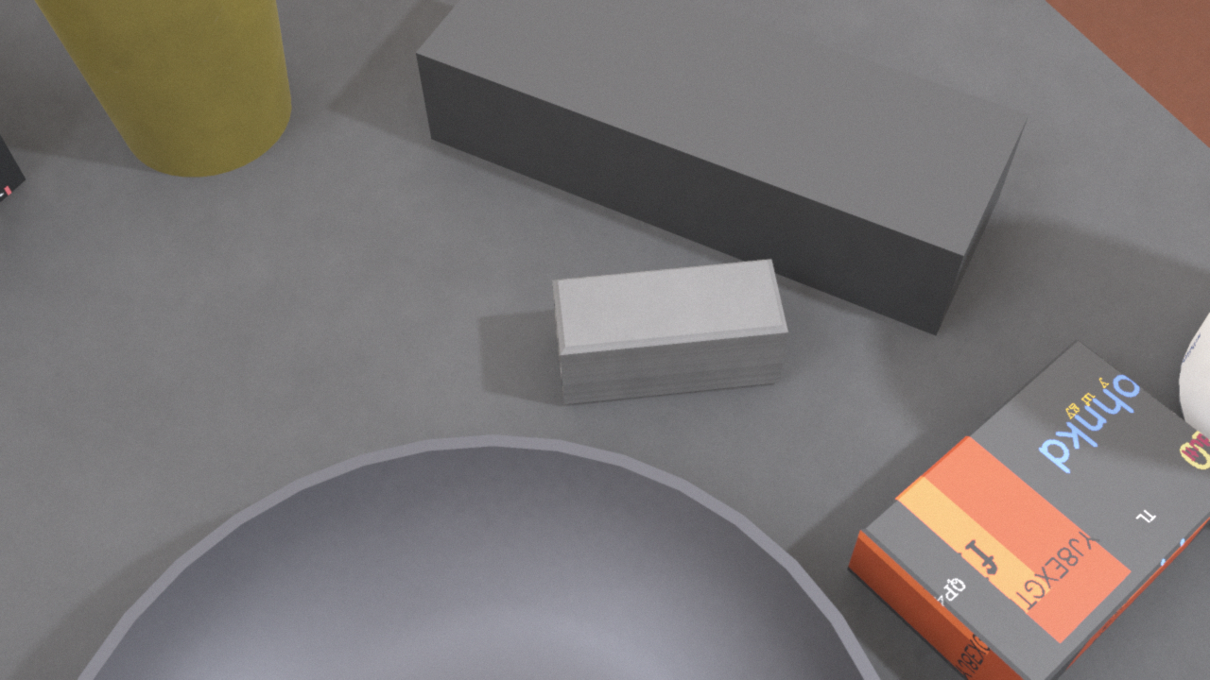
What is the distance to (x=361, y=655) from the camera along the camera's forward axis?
298 millimetres

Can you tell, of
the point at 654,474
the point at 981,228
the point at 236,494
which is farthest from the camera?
the point at 981,228

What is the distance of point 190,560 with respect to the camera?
283 millimetres

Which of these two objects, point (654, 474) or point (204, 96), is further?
point (204, 96)

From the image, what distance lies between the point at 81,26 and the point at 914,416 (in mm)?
235

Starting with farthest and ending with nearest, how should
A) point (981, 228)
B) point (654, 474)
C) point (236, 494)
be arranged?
1. point (981, 228)
2. point (236, 494)
3. point (654, 474)

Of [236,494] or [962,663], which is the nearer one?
[962,663]

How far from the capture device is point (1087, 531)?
0.295 metres

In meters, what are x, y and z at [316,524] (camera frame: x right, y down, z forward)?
(-0.065, 0.042, 0.296)

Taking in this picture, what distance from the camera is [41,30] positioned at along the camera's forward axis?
1.395 ft

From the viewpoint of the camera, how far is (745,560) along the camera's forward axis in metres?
0.286

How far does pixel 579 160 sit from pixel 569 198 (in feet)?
0.054

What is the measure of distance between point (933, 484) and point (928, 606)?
28 millimetres

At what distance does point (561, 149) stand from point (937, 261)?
0.357ft

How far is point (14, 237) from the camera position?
0.377 m

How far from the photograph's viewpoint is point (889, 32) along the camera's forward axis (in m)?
0.419

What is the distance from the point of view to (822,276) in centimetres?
35.7

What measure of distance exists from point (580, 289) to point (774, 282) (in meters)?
0.049

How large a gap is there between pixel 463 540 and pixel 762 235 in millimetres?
118

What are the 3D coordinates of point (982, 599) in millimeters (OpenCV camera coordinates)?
(82, 57, 286)

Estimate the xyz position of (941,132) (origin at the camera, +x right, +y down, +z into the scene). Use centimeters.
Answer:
(8.9, -5.5, 34.7)

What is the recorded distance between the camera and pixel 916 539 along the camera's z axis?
29.4 cm
